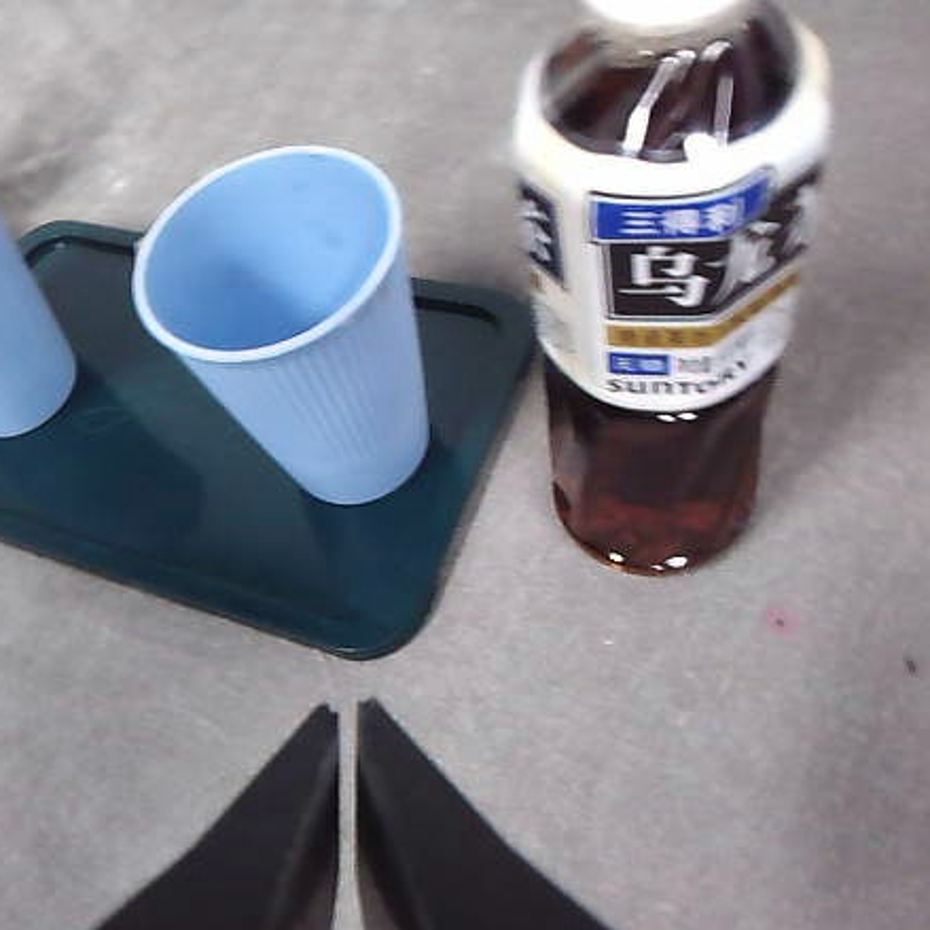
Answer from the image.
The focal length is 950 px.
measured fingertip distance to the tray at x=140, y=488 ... 28.1 cm
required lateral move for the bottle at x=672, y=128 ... right
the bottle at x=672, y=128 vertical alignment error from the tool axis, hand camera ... 7.3 cm up
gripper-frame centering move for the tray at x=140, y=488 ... 8.3 cm left, 6.2 cm down
